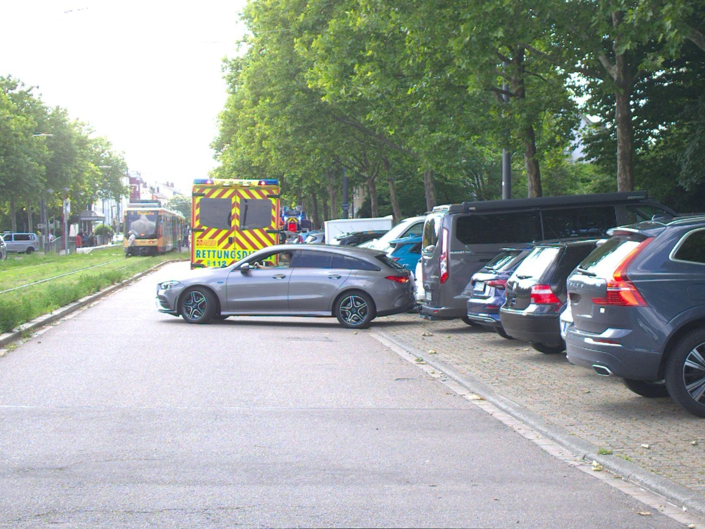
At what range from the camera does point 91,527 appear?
26.1ft

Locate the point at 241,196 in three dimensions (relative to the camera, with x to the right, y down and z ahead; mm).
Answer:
(-2727, -1641, 36999)

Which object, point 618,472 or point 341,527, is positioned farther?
point 618,472

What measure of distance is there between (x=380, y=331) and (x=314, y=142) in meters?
45.5

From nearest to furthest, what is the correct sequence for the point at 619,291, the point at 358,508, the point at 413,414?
1. the point at 358,508
2. the point at 619,291
3. the point at 413,414

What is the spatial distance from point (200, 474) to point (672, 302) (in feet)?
14.4

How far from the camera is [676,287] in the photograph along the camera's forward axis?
1216 cm

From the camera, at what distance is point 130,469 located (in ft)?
32.9

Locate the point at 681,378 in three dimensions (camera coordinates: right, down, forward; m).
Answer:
(2.66, 0.92, 12.20)

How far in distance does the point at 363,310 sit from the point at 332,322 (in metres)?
1.36

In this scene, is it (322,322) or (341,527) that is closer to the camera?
(341,527)

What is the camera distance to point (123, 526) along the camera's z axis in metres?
7.99

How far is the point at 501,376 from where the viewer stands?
1660 cm

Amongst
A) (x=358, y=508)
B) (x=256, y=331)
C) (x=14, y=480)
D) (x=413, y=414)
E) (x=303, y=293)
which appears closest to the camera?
(x=358, y=508)

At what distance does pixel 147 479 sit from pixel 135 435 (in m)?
2.23

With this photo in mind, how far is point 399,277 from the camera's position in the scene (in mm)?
25974

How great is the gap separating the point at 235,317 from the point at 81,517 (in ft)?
64.9

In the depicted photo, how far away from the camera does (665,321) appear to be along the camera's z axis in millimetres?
12174

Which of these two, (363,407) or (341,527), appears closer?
(341,527)

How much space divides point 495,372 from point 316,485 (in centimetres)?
780

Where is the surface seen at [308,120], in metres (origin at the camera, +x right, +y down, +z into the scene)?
(-1.92, -6.22, 65.80)

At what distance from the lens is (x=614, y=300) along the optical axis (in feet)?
40.9

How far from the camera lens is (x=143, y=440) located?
11.4 meters
